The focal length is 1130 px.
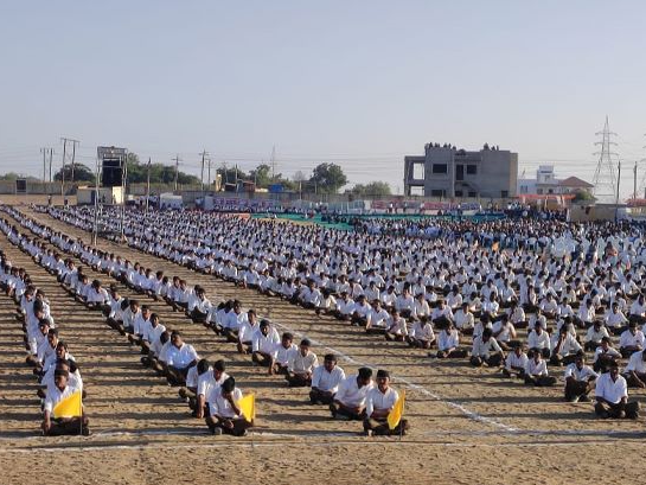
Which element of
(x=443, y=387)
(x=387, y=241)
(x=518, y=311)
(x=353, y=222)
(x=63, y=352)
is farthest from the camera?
(x=353, y=222)

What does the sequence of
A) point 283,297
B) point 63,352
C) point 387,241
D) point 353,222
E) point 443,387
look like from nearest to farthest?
1. point 63,352
2. point 443,387
3. point 283,297
4. point 387,241
5. point 353,222

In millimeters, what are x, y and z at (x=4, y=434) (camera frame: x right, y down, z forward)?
(-3603, 2173, 12965)

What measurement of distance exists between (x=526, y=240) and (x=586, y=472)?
126 ft

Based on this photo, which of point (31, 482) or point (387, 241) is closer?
point (31, 482)

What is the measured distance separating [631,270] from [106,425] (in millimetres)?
23523

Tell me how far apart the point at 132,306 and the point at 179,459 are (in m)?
9.07

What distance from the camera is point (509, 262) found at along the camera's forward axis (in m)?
36.6

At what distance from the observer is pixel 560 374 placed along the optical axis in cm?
1847

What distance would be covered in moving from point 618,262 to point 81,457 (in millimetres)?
28782

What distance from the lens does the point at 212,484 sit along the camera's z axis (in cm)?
1081

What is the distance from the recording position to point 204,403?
44.9 ft

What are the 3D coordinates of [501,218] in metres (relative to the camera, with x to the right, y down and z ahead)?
(12.16, -1.61, 76.55)

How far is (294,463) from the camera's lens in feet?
38.6

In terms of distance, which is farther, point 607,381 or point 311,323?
point 311,323

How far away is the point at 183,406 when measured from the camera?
14.9 meters

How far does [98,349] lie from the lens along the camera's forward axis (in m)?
20.1

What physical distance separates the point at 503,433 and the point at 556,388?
3592 mm

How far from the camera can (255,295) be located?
101ft

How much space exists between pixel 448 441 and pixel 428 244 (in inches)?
1338

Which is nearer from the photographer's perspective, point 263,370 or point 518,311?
point 263,370

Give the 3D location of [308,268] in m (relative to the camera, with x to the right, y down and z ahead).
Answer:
(-0.42, 0.77, 33.64)

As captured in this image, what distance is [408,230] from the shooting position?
61.3m
